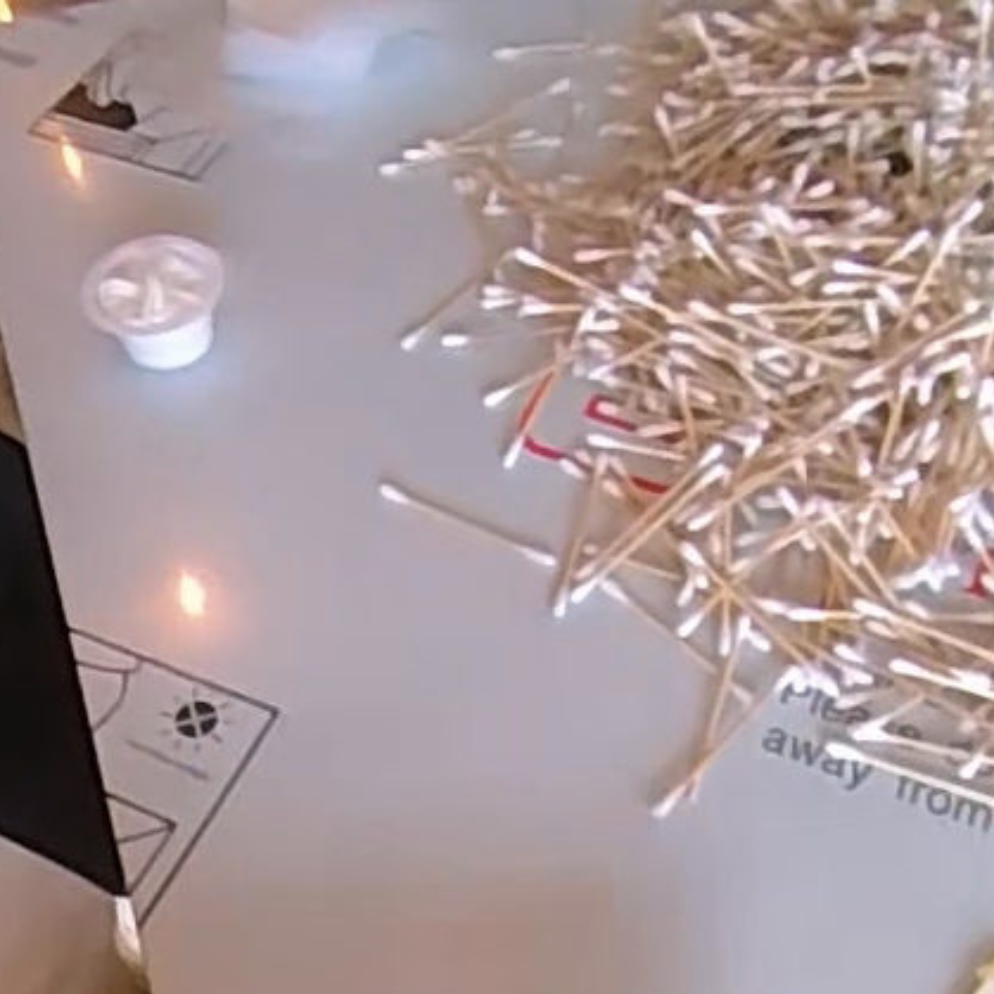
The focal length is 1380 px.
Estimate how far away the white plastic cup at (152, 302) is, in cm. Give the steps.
Edges: (80, 293), (222, 293)
Real span ≈ 5.6 cm
Span in pixels = 222 − 80 = 142 px
Distance = focal length × real span / span in pixels = 1380 × 5.6 / 142 = 54.4 cm
